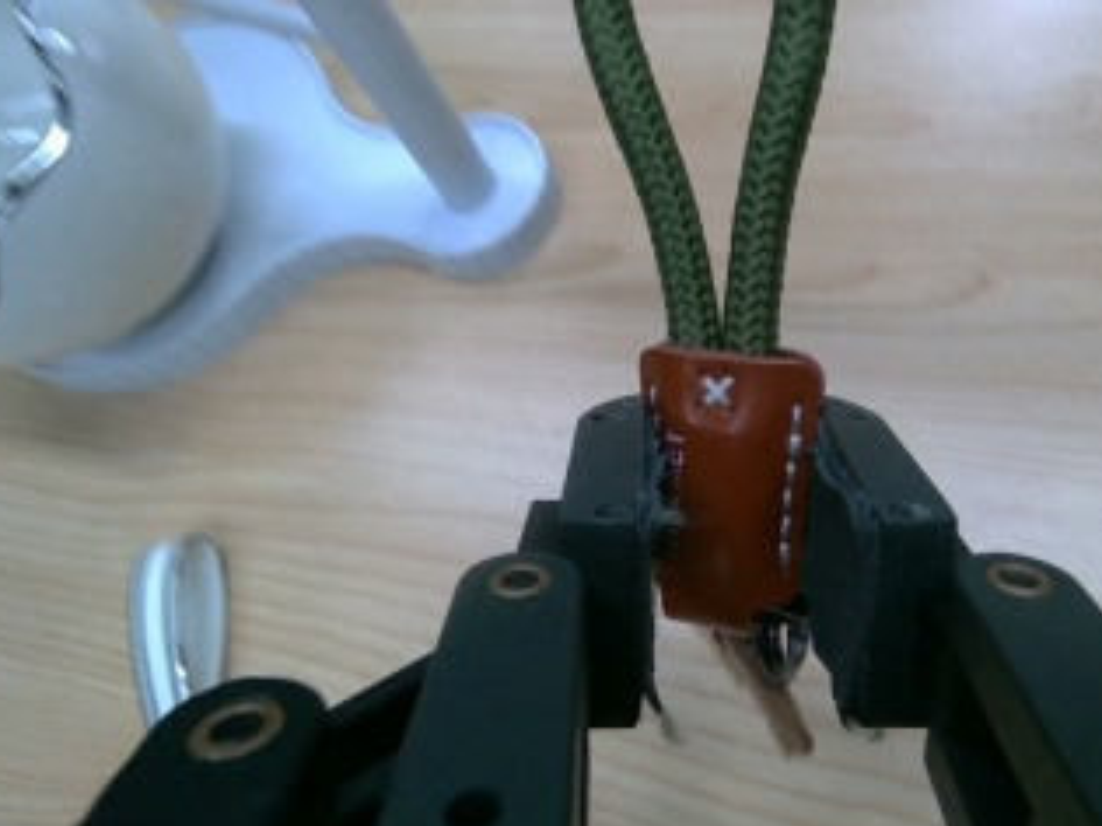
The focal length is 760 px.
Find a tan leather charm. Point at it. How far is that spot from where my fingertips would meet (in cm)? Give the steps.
Where the fingertips would meet: pixel (723, 463), depth ≈ 11.2 cm
Tan leather charm: pixel (732, 404), depth ≈ 8.7 cm
Forward = object depth - fingertip depth = 8.7 - 11.2 = -2.5 cm
Right of the fingertips ≈ -0.1 cm
Down from the fingertips ≈ -0.8 cm
Total distance = √(forward² + right² + down²) = √((-2.5)² + (-0.1)² + (-0.8)²) = 2.6 cm
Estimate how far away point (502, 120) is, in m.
0.268
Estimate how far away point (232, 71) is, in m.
0.307
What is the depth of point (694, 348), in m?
0.091
